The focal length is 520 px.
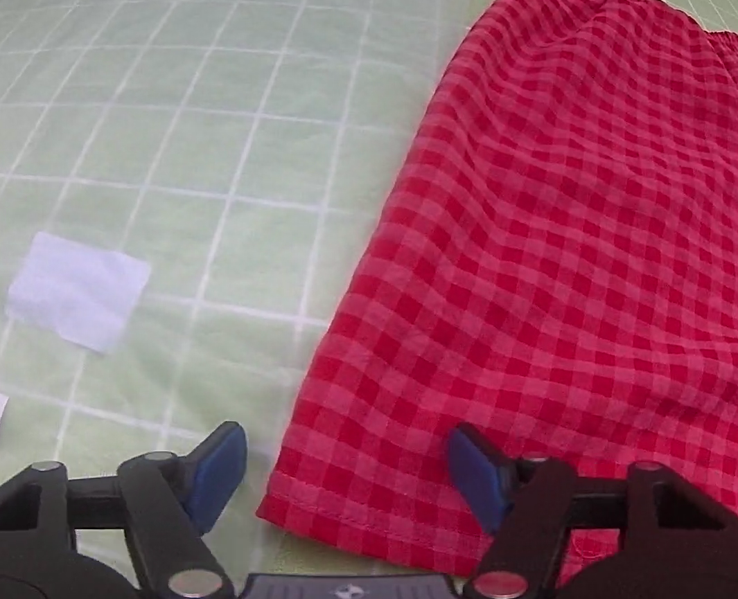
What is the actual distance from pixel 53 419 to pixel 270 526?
0.086 m

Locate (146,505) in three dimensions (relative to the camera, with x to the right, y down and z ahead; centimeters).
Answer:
(-3.8, 3.5, 7.7)

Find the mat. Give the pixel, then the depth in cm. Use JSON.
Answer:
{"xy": [224, 99], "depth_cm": 21.9}

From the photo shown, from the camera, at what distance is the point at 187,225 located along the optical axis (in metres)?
0.190

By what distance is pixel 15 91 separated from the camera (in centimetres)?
21.5

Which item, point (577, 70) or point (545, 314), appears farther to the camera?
point (577, 70)

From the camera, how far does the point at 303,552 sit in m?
0.145

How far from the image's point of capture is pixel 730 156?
0.234 metres

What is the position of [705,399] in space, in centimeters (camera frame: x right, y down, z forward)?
(13.3, 3.9, 17.0)

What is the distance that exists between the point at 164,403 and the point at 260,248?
6.7 cm

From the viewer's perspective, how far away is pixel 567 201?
208 millimetres

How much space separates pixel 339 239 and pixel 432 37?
0.460 feet

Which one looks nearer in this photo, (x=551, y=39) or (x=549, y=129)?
(x=549, y=129)

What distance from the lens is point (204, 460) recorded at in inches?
4.25

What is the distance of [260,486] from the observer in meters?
0.152

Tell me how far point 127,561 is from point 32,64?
262mm

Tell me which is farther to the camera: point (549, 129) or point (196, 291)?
point (549, 129)

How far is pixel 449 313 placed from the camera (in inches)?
6.77
